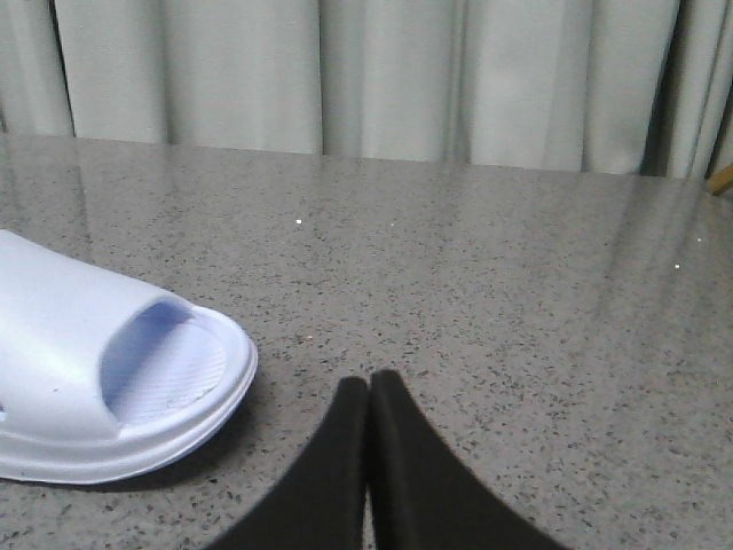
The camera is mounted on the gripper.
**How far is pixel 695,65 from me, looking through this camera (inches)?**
23.7 in

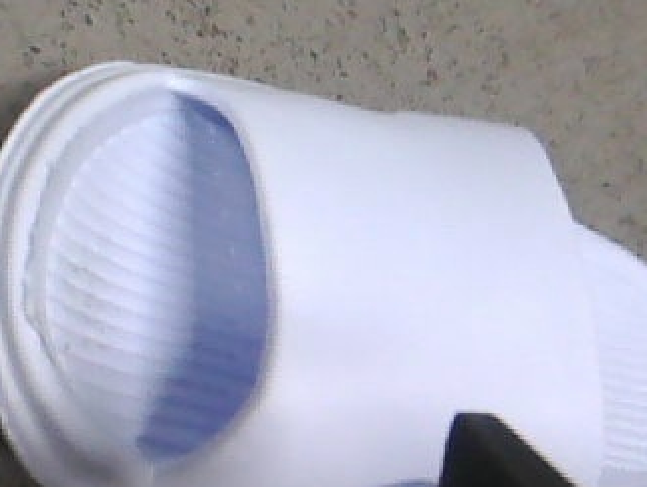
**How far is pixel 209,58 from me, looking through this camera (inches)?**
9.7 in

